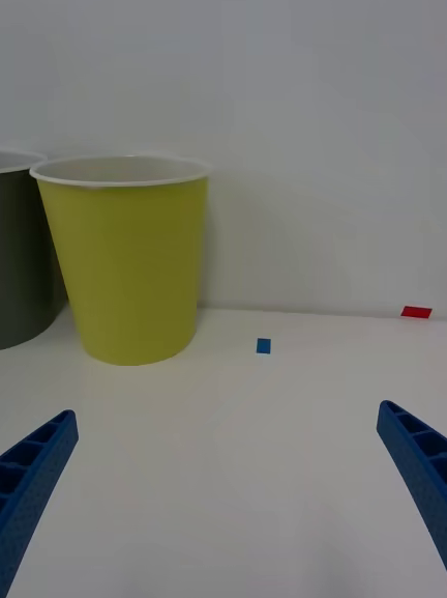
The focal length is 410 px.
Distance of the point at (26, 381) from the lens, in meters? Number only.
0.472
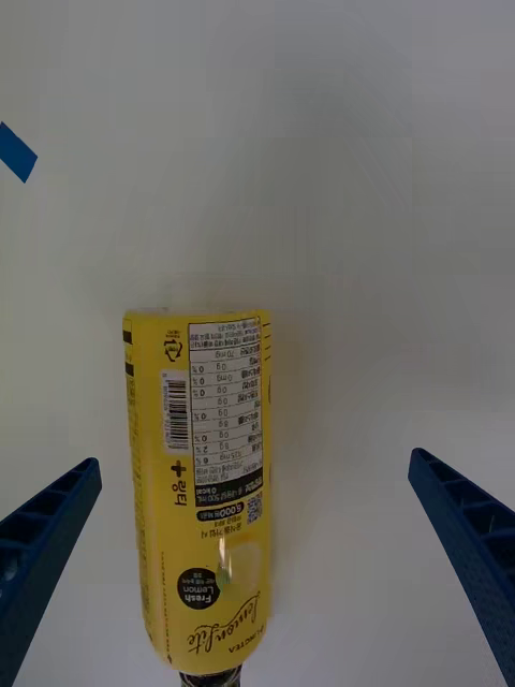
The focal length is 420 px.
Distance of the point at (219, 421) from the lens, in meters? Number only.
0.162
